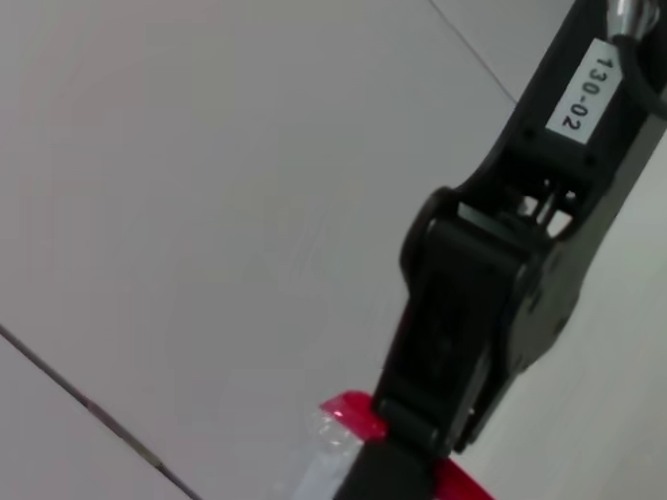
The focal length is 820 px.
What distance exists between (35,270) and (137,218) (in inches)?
2.19

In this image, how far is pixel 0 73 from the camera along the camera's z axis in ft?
1.295

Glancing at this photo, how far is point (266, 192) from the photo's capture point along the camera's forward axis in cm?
45.7

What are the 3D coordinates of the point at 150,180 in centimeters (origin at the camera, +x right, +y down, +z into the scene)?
(-9.3, -3.5, 42.2)

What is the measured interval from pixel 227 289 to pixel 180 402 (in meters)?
0.063

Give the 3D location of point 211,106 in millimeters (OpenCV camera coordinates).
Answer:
(-66, -78, 451)

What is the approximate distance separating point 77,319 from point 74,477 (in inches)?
2.80

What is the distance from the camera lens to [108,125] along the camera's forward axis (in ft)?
1.370

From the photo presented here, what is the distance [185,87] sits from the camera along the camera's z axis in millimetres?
446

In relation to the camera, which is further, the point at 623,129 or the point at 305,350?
the point at 305,350

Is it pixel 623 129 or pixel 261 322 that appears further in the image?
pixel 261 322

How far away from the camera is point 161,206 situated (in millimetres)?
422

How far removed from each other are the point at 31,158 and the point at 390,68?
234 millimetres

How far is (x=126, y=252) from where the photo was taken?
1.334 ft

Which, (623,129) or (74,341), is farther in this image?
(74,341)

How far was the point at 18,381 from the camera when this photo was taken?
367mm

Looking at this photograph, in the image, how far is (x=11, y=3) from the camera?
1.335ft

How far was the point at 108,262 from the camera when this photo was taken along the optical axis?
15.79 inches

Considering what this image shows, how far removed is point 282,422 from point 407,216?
5.97 inches

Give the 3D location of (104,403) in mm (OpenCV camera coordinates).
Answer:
(-106, 71, 385)

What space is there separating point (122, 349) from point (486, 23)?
1.149 ft
